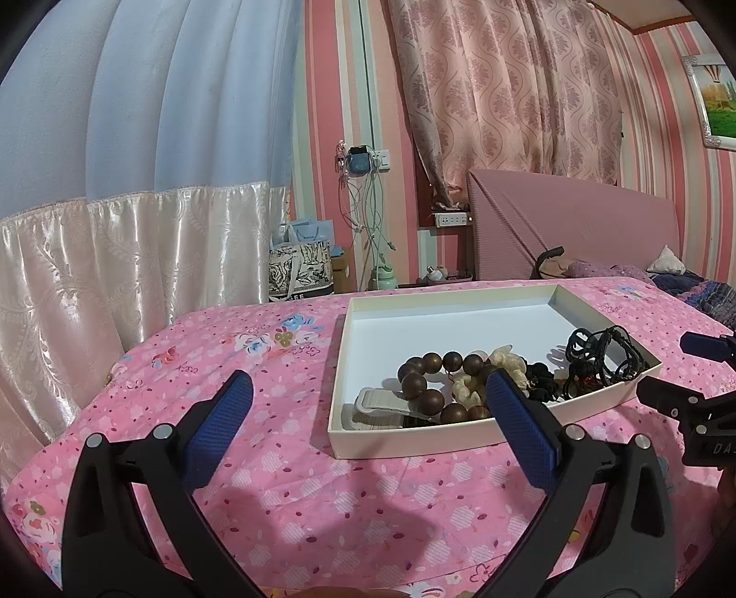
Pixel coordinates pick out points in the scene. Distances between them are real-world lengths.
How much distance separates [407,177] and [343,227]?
0.348 m

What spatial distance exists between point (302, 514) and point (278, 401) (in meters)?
0.122

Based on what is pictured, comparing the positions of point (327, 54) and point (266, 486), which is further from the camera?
point (327, 54)

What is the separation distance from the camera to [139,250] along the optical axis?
0.331 meters

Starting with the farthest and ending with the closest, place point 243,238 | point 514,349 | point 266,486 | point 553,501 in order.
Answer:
point 243,238 → point 514,349 → point 266,486 → point 553,501

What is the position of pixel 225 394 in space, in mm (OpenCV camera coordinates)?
(-49, 35, 86)

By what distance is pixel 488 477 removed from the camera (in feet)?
0.488

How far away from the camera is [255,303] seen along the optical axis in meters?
0.657

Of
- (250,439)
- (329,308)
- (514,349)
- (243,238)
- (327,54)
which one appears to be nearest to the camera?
(250,439)

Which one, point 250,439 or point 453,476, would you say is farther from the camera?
point 250,439

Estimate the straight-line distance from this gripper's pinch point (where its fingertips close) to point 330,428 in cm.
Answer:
7.1

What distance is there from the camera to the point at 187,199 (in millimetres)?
435

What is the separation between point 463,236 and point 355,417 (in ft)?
3.779

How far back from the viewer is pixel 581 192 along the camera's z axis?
3.558 feet

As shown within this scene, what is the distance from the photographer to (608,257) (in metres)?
1.105

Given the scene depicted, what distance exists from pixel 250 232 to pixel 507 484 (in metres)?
0.670

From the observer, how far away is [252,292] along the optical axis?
653 millimetres

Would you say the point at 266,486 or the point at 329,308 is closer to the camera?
the point at 266,486

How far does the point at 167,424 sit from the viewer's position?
0.209 ft

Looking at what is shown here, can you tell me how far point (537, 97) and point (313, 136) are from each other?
3.548 ft

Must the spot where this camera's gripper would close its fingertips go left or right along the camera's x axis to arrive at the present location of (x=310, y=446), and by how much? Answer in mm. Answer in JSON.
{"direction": "left", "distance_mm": 43}

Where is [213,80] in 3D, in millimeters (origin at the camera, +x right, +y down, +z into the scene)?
(-320, -445, 401)

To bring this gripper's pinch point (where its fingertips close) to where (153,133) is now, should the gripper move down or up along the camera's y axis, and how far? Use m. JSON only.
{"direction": "up", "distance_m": 0.291}

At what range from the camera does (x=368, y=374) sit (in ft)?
0.909

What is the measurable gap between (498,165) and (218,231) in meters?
1.174

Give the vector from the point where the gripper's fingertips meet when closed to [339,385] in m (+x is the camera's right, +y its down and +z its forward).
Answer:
(-0.023, 0.040, 0.095)

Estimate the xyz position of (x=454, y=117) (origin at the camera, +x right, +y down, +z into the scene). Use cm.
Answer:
(37.2, -75.2, 100.2)
